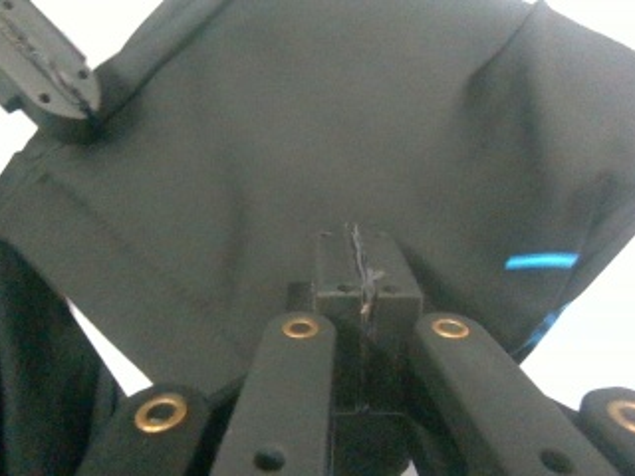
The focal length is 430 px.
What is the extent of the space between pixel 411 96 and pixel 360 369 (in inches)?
4.34

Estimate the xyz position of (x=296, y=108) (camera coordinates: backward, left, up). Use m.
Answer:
(-0.164, 0.008, 0.050)

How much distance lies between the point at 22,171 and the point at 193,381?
0.401ft

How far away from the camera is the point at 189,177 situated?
0.165 m

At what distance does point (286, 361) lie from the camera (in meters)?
0.064

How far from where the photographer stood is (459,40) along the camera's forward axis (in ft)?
0.528

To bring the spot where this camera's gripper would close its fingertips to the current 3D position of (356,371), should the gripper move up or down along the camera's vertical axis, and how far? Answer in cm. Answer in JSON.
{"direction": "down", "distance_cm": 1.9}

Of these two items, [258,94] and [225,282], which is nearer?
[225,282]

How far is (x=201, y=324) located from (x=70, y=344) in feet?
0.339

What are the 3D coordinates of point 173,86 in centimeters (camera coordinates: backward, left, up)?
(-17.7, 6.0, 6.3)

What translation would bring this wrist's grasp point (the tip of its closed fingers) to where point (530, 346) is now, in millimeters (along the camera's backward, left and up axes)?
(-12, -55, -25)

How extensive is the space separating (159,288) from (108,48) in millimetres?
142

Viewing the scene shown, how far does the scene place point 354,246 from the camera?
0.100 meters

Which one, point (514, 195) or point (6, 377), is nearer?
point (514, 195)

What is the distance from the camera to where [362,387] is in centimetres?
8.3

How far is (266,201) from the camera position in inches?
6.25

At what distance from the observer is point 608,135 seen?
14.2 cm

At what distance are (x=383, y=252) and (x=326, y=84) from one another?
9.4cm

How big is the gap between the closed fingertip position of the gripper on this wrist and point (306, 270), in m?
0.029

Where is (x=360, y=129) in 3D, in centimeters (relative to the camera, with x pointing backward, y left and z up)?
(-15.7, -1.5, 3.9)

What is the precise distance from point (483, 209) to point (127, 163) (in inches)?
5.23

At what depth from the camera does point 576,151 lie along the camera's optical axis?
5.54 inches

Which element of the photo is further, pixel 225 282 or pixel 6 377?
pixel 6 377

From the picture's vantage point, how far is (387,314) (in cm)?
7.9

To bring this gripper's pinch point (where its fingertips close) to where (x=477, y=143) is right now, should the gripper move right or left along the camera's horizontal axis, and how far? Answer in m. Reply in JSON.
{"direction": "right", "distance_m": 0.049}
